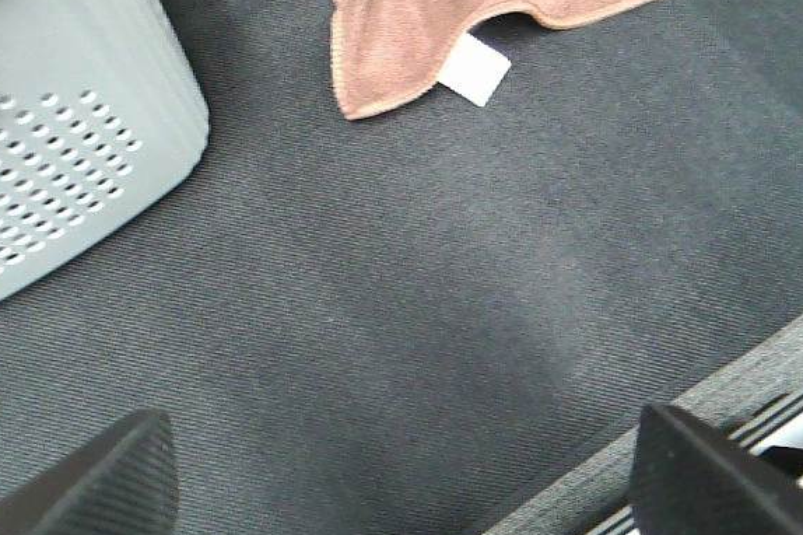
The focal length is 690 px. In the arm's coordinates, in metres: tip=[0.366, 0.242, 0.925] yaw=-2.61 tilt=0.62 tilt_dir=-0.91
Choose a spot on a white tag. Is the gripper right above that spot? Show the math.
White tag: pixel (476, 67)
Spot straight below the gripper: (431, 453)
Offset right in the picture ~ 0.022 m
Offset up in the picture ~ 0.190 m
Picture right, in the arm's axes = (cos(yaw), sin(yaw)) = (cos(-2.61), sin(-2.61)) = (-0.862, -0.507)
Picture up, in the arm's axes = (-sin(yaw), cos(yaw)) = (0.507, -0.862)
Move = offset right * picture right + offset up * picture up = 0.022 * (-0.862, -0.507) + 0.190 * (0.507, -0.862) = (0.077, -0.175) m
Goal = tip + move = (0.366, 0.242) + (0.077, -0.175) = (0.443, 0.067) m
Distance to move = sqrt(0.077**2 + (-0.175)**2) = 0.191 m
Lined up (within 0.02 m)? 0.191 >= 0.02, so no
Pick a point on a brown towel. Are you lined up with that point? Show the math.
Brown towel: pixel (398, 24)
Spot straight below the gripper: (431, 453)
Offset right in the picture ~ -0.019 m
Offset up in the picture ~ 0.215 m
Picture right, in the arm's axes = (cos(yaw), sin(yaw)) = (cos(-2.61), sin(-2.61)) = (-0.862, -0.507)
Picture up, in the arm's axes = (-sin(yaw), cos(yaw)) = (0.507, -0.862)
Move = offset right * picture right + offset up * picture up = -0.019 * (-0.862, -0.507) + 0.215 * (0.507, -0.862) = (0.125, -0.176) m
Goal = tip + move = (0.366, 0.242) + (0.125, -0.176) = (0.491, 0.066) m
Distance to move = sqrt(0.125**2 + (-0.176)**2) = 0.216 m
Lined up (within 0.02 m)? 0.216 >= 0.02, so no
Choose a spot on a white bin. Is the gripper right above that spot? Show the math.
White bin: pixel (84, 109)
Spot straight below the gripper: (431, 453)
Offset right in the picture ~ -0.127 m
Offset up in the picture ~ 0.123 m
Picture right, in the arm's axes = (cos(yaw), sin(yaw)) = (cos(-2.61), sin(-2.61)) = (-0.862, -0.507)
Picture up, in the arm's axes = (-sin(yaw), cos(yaw)) = (0.507, -0.862)
Move = offset right * picture right + offset up * picture up = -0.127 * (-0.862, -0.507) + 0.123 * (0.507, -0.862) = (0.172, -0.042) m
Goal = tip + move = (0.366, 0.242) + (0.172, -0.042) = (0.538, 0.200) m
Distance to move = sqrt(0.172**2 + (-0.042)**2) = 0.177 m
Lined up (within 0.02 m)? 0.177 >= 0.02, so no
